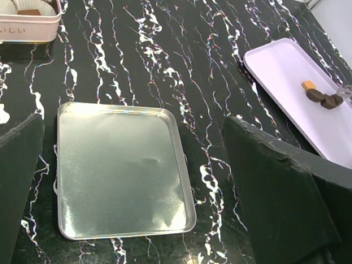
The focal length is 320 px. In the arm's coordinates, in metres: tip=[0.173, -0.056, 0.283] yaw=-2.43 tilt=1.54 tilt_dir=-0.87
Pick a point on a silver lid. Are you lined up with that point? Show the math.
Silver lid: pixel (120, 171)
Going straight down, the gripper lands at: (49, 245)
Gap right in the image ≈ 0.080 m
Gap up in the image ≈ 0.099 m
Image right, in the arm's axes = (cos(yaw), sin(yaw)) = (cos(-2.43), sin(-2.43)) = (-0.757, -0.653)
Image up, in the arm's axes = (-sin(yaw), cos(yaw)) = (0.653, -0.757)
Move = gap right × image right + gap up × image up = 0.080 × (-0.757, -0.653) + 0.099 × (0.653, -0.757) = (0.004, -0.127) m
Target = tip + move = (0.173, -0.056) + (0.004, -0.127) = (0.177, -0.183) m
Distance to move = √(0.004² + (-0.127)²) = 0.127 m
Lined up (within 0.02 m)? 0.127 ≥ 0.02, so no
